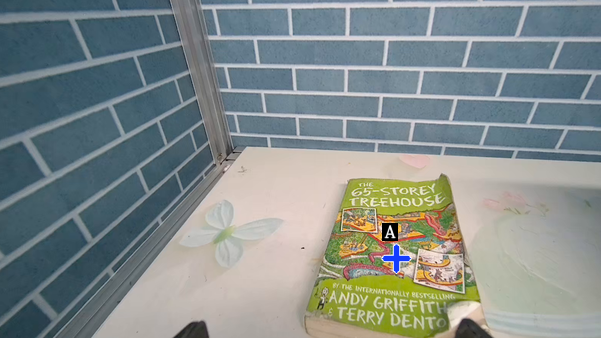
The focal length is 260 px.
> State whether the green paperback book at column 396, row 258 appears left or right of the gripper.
right
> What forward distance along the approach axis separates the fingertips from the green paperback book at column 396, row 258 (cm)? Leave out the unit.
11.5
